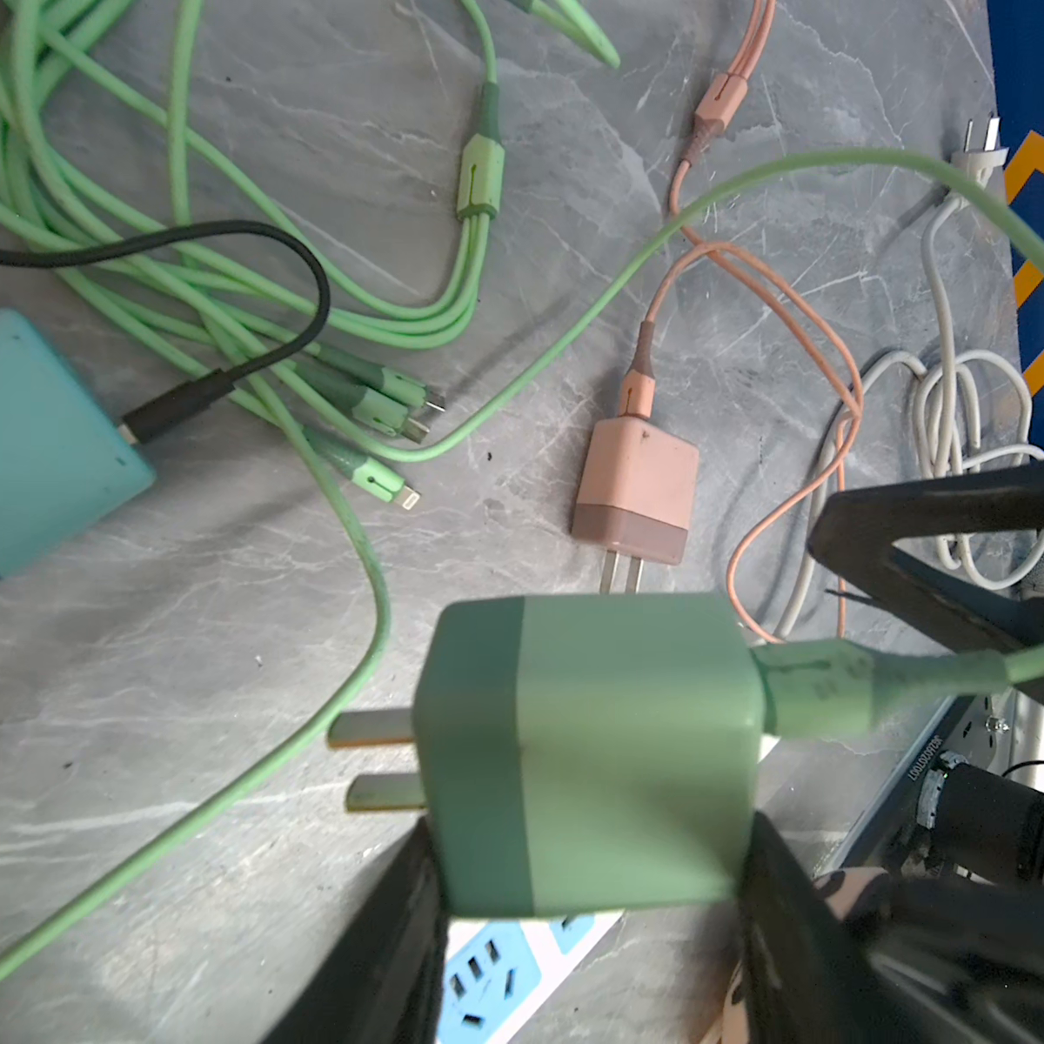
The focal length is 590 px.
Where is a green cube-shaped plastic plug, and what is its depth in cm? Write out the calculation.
Location: (595, 750)
Edges: (417, 759), (758, 751)
Span in pixels = √((758 - 417)² + (759 - 751)²) = 341 px
Real span ≈ 4.4 cm
Distance from the camera = focal length · real span / span in pixels = 590 · 4.4 / 341 = 7.6 cm
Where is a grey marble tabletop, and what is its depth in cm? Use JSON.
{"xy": [51, 724], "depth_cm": 14.1}
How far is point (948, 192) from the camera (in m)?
0.392
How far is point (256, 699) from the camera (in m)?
0.166
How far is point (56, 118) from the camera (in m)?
0.134
